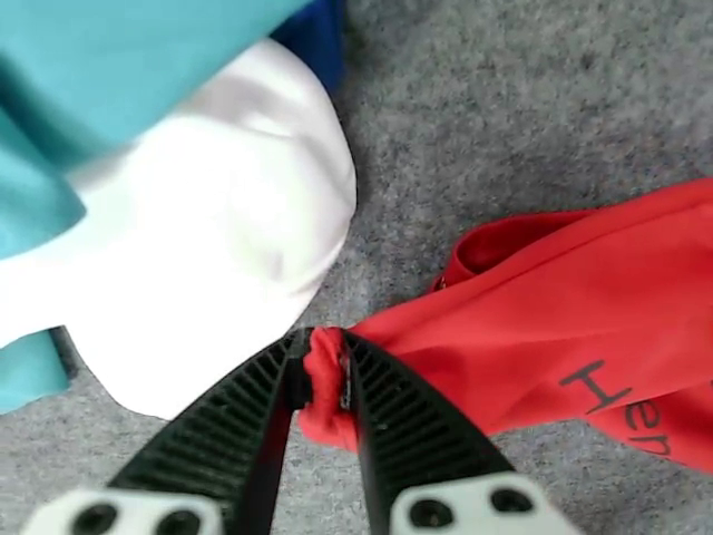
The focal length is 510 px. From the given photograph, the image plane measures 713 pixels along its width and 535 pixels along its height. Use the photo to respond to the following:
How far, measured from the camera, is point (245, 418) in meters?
0.095

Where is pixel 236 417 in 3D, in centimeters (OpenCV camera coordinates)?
(-2.0, 2.9, 9.6)

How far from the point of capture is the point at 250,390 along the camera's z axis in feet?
0.342

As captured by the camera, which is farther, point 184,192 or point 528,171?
point 528,171

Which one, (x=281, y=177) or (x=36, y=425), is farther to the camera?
(x=36, y=425)

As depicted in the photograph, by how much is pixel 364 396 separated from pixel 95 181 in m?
0.070

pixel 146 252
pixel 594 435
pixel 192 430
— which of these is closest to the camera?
pixel 192 430

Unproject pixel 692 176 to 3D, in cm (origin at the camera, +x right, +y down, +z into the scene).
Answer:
(10.3, -2.5, 15.0)

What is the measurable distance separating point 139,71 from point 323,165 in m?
0.044

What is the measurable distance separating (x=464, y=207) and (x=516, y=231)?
0.017 m

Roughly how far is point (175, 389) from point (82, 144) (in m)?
0.090

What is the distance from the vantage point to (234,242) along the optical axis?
0.370 ft

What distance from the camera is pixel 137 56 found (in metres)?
0.085

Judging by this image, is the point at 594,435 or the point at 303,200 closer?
the point at 303,200

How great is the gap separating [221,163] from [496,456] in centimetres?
7.7

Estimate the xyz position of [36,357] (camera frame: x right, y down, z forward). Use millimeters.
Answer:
(-104, 33, 173)

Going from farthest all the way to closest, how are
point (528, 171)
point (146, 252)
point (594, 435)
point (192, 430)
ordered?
point (594, 435)
point (528, 171)
point (146, 252)
point (192, 430)

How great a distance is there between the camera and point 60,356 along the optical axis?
182mm

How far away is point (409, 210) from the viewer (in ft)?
0.512

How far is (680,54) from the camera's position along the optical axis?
13.6cm

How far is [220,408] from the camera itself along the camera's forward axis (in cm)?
9.8

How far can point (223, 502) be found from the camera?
77 millimetres

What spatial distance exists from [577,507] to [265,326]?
0.170 metres
